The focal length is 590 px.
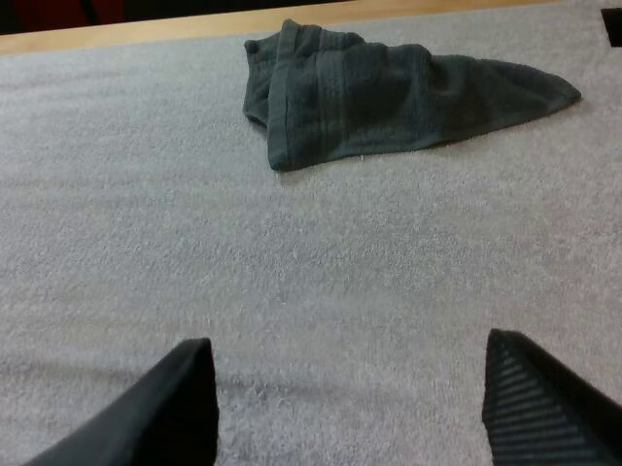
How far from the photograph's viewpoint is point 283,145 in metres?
0.524

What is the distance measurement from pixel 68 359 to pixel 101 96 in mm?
374

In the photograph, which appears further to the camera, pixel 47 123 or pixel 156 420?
pixel 47 123

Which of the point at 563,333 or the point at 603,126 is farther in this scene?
the point at 603,126

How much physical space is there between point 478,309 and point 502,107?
207 millimetres

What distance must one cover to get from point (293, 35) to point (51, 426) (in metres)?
0.428

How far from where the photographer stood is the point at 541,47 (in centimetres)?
58.0

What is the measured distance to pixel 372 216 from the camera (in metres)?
0.468

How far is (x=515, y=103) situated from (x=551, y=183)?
0.094m

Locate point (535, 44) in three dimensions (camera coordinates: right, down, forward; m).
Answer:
(0.212, -0.194, 0.585)

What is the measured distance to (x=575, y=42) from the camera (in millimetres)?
574

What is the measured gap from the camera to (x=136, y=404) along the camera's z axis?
0.287 ft

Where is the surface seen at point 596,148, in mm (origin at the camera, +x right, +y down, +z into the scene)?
(219, -74, 470)

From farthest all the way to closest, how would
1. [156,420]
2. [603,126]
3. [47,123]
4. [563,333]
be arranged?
[47,123] > [603,126] > [563,333] > [156,420]

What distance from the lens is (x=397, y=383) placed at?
363mm

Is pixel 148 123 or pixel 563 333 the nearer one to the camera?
pixel 563 333

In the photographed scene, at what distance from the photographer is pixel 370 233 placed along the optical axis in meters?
0.455

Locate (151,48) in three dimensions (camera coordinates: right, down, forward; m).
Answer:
(-0.211, -0.245, 0.753)

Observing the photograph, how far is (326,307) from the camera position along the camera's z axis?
16.33 inches

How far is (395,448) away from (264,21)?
567mm

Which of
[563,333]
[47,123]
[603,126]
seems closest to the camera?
[563,333]

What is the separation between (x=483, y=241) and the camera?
0.427 m

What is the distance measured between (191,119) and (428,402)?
402mm
